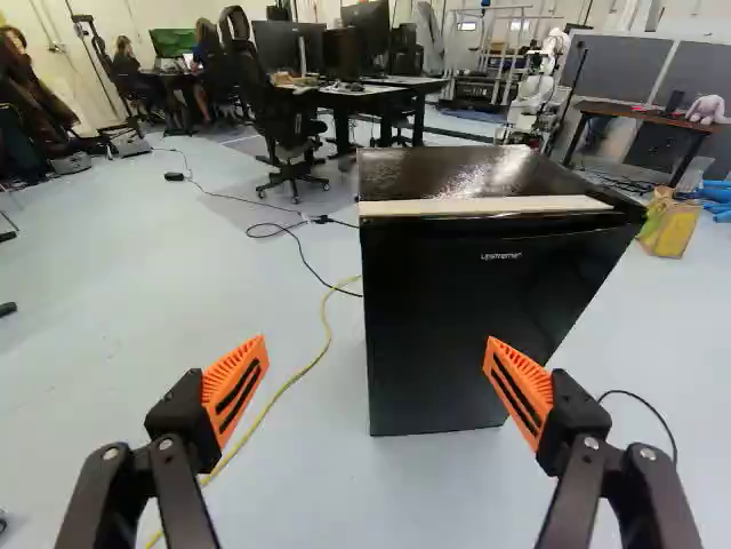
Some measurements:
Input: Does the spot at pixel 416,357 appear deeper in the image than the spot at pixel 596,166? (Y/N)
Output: N.
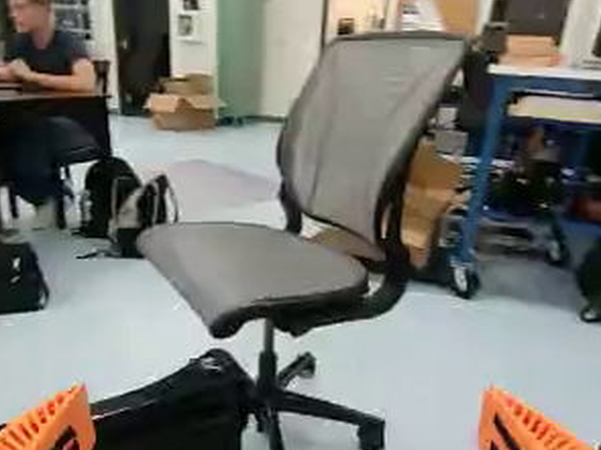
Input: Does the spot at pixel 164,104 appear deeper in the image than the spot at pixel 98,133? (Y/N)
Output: Y.
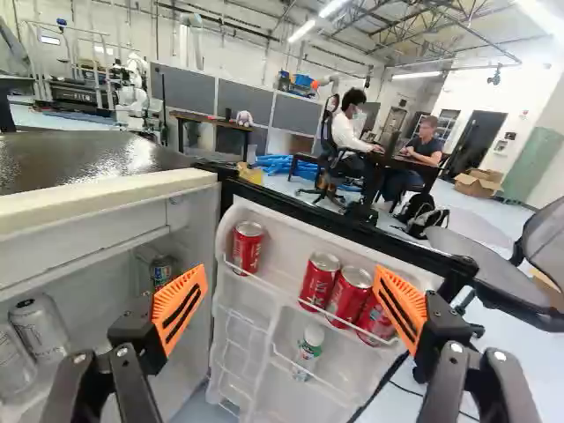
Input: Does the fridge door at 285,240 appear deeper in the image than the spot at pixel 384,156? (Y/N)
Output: N.
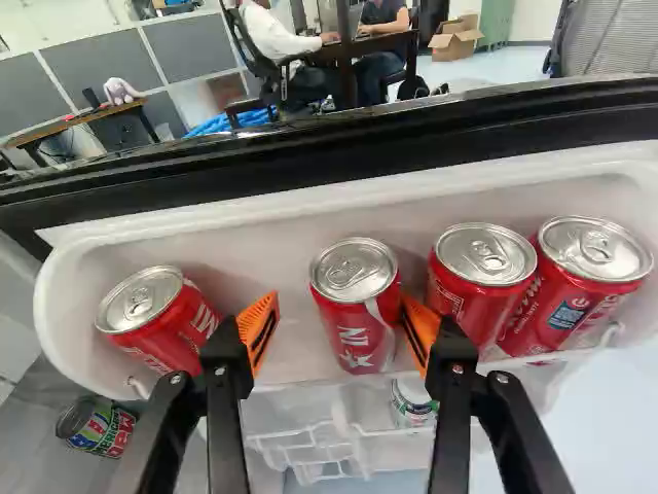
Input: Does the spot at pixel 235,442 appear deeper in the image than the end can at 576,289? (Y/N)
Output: N.
